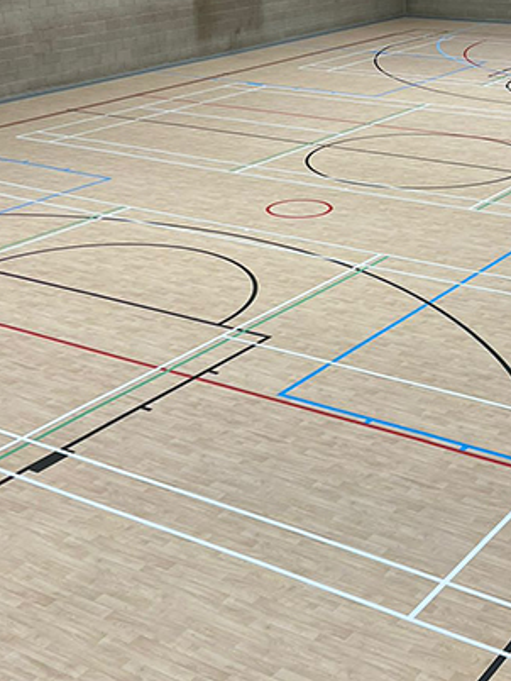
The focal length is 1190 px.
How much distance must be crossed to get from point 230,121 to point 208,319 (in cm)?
620

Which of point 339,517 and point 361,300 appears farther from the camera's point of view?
point 361,300

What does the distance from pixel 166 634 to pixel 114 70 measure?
12.8m

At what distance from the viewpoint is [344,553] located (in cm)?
517

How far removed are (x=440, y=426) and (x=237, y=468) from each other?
1115 millimetres

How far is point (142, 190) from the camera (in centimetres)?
1075

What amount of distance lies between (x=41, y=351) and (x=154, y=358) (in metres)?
0.72

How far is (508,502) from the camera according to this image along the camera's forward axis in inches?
216

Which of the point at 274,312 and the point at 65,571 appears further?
the point at 274,312

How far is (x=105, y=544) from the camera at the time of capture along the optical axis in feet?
17.6

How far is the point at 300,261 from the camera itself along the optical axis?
875 centimetres

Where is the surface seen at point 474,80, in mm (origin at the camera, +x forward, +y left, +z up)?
(15615, -2946, 3500)

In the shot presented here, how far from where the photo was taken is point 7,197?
1077 centimetres

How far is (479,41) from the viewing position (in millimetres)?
19161

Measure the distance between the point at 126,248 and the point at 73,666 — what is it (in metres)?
5.01

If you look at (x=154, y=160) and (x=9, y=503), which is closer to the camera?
(x=9, y=503)

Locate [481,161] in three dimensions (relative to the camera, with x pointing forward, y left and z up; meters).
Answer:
(11.41, -2.21, 1.75)

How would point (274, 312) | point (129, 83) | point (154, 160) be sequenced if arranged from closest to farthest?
1. point (274, 312)
2. point (154, 160)
3. point (129, 83)

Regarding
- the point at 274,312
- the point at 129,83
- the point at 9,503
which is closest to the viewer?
the point at 9,503

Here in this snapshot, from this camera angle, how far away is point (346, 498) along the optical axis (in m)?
5.59

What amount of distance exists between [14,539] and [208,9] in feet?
44.4

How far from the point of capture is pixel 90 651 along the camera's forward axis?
4.68 m

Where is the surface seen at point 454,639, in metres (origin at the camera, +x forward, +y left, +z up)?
(4.58, -0.76, -1.14)
